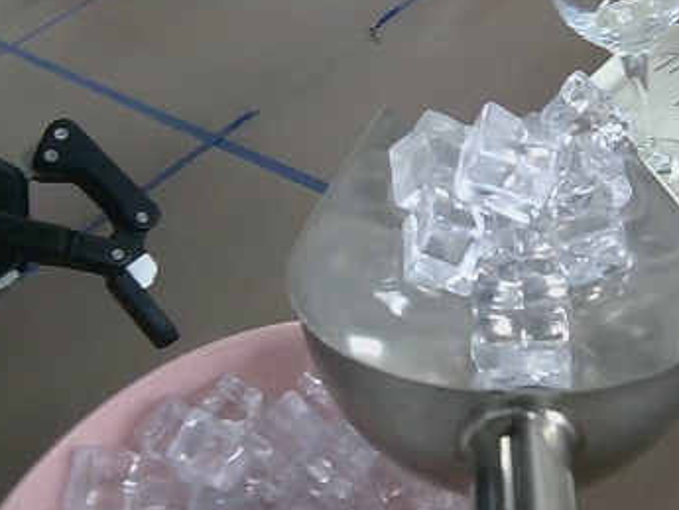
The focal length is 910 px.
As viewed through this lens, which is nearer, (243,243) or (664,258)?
(664,258)

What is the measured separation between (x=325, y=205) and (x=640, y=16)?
0.293m

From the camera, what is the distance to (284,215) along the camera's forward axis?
1.979ft

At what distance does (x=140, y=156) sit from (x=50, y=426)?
265mm

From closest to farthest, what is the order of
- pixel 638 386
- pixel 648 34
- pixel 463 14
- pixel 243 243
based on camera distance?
pixel 638 386 < pixel 648 34 < pixel 243 243 < pixel 463 14

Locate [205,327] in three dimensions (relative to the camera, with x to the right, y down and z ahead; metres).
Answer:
(-0.077, 0.042, 0.542)

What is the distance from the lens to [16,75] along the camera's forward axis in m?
0.936

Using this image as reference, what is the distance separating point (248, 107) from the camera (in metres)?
0.734

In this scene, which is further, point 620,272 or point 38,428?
point 38,428

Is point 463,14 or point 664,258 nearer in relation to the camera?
point 664,258

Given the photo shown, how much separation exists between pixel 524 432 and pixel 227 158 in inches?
22.37

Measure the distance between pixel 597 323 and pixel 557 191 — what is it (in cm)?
2.8

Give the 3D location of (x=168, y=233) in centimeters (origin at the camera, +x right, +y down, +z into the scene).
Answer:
(-11.4, -1.5, 63.2)

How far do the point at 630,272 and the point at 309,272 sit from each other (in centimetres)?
5.7

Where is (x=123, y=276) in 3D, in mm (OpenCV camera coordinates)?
(-93, 9, 409)

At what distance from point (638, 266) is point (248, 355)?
0.791 feet

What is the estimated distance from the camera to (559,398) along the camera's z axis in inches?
5.50

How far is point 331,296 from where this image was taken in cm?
16.0

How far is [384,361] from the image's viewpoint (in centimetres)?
14.9

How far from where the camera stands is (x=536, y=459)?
128 millimetres

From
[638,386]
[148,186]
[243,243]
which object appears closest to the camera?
[638,386]

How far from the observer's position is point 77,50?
3.074 ft

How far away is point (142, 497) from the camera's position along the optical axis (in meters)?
0.362
